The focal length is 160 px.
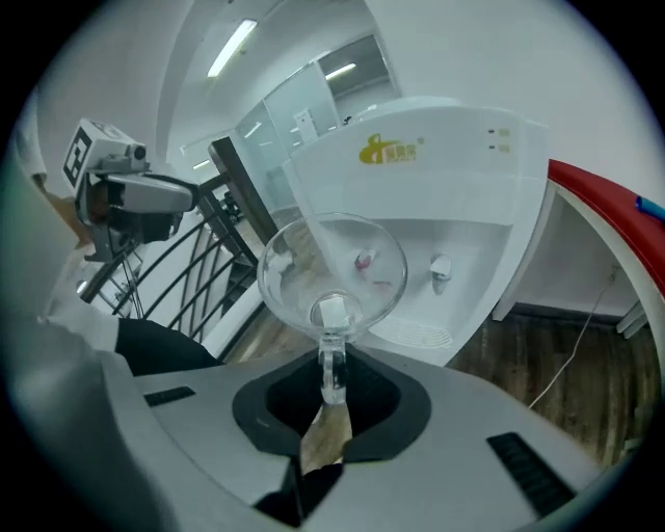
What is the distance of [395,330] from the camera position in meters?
0.345

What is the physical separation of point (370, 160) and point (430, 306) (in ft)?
0.894

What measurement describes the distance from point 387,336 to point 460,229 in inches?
11.39

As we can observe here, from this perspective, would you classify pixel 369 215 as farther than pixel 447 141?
Yes

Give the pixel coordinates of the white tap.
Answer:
(441, 267)

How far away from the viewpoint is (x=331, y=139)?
5.20 inches

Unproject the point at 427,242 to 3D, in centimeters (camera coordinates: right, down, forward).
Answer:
(11.3, -3.2, 17.6)

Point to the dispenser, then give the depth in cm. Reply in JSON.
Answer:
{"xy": [436, 176], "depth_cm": 11.2}

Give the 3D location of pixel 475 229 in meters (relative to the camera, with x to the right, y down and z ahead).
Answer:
(0.143, -0.040, 0.127)

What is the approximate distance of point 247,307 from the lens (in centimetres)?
122.4

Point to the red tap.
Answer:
[364,261]

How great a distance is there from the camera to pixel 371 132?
0.112 metres

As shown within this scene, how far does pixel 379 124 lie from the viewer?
104mm

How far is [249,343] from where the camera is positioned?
103.9 cm

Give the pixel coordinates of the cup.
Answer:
(333, 269)

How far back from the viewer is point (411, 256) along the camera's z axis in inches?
8.18

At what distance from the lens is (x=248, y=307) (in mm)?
1220

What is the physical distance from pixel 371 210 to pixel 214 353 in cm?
154.6

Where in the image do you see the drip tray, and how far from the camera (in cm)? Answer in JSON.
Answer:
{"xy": [415, 334], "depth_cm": 32.1}

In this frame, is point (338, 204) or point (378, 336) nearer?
point (338, 204)

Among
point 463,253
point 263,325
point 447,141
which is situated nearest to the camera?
point 447,141

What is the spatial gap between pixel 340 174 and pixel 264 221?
129.7 cm
